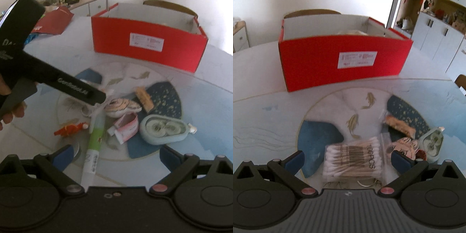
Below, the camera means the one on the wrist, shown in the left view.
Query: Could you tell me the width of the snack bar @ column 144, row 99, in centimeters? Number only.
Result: 2.1
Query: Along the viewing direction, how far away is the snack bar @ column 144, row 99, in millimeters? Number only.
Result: 250
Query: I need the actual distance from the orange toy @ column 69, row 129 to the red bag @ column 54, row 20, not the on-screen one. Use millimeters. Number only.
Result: 541
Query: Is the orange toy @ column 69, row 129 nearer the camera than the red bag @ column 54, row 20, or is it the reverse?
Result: orange toy
